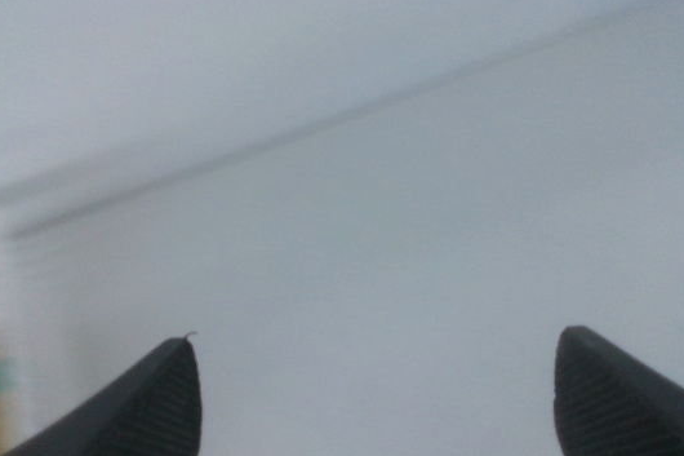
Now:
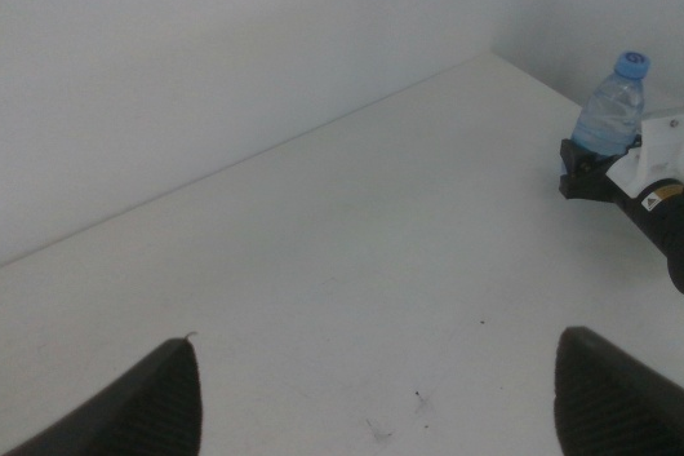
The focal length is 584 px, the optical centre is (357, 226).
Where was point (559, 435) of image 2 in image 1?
on the gripper
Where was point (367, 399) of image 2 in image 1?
hidden
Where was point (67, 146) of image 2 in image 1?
[270, 51]
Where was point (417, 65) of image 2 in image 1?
out of view
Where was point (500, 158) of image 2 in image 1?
out of view
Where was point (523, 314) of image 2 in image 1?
out of view
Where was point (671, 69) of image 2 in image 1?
out of view
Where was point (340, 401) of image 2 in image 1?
hidden
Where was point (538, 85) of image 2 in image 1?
out of view
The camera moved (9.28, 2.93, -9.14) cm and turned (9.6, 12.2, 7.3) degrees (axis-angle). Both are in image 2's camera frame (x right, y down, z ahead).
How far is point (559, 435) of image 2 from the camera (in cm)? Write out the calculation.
In image 1: it moves with the camera, so can't triangulate
Depth ≈ 11.8 cm
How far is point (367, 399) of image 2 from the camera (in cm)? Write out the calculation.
In image 1: hidden, so can't triangulate
Depth ≈ 52.4 cm
